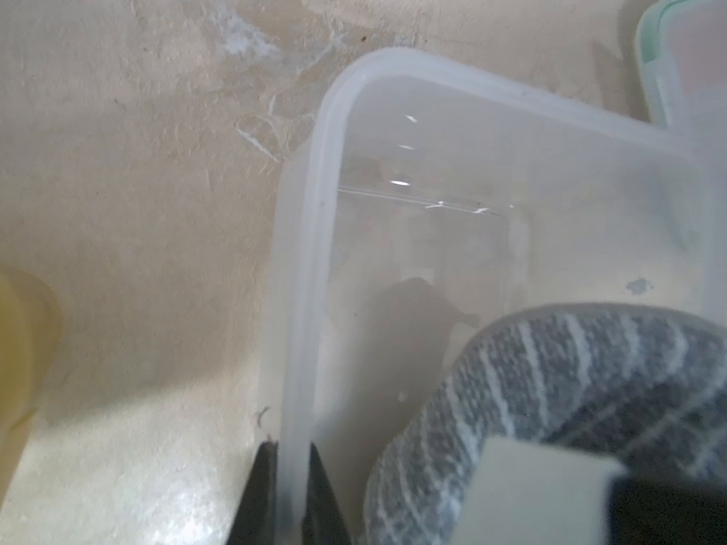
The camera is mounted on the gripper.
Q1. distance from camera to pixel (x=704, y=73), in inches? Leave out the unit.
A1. 9.3

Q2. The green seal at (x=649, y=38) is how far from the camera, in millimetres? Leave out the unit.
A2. 221

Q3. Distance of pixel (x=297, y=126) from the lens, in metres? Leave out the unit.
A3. 0.140

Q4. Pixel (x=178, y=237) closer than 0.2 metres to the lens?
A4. yes

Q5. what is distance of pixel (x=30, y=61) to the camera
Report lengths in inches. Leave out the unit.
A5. 3.8

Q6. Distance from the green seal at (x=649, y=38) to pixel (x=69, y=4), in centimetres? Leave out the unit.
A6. 27.7

